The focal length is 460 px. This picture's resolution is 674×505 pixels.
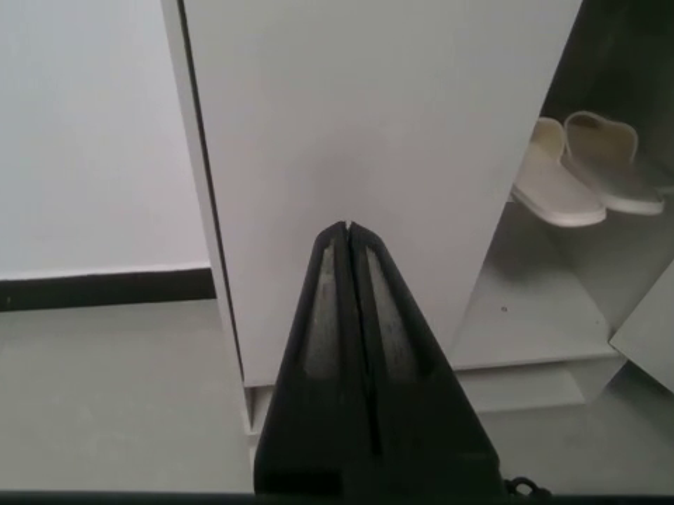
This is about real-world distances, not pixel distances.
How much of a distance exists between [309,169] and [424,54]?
107 millimetres

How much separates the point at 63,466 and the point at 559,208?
0.673m

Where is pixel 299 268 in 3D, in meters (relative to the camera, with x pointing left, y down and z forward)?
(0.033, 0.014, 0.399)

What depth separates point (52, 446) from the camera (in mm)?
605

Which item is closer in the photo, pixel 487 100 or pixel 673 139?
pixel 487 100

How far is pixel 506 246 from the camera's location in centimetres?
72.6

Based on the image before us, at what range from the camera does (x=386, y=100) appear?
31.1 cm

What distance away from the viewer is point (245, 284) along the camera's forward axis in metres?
0.401

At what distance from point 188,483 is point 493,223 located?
49.0 centimetres

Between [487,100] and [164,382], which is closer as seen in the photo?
[487,100]

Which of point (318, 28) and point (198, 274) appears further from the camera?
point (198, 274)

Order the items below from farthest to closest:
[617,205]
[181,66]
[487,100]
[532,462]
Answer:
[532,462] > [617,205] > [487,100] > [181,66]

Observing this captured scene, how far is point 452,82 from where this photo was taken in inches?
12.23

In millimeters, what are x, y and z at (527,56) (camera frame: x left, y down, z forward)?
(-123, -127, 307)

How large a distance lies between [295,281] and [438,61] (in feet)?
0.690

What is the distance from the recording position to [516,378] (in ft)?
2.301

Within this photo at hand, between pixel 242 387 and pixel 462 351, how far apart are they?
27.6 centimetres

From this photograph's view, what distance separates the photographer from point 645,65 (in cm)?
54.9

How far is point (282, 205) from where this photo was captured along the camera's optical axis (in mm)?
353

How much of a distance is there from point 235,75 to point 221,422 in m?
0.517

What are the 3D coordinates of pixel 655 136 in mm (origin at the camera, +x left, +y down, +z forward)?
(-357, -130, 539)

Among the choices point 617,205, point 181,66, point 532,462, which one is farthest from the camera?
point 532,462

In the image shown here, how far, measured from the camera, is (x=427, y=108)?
32.0cm
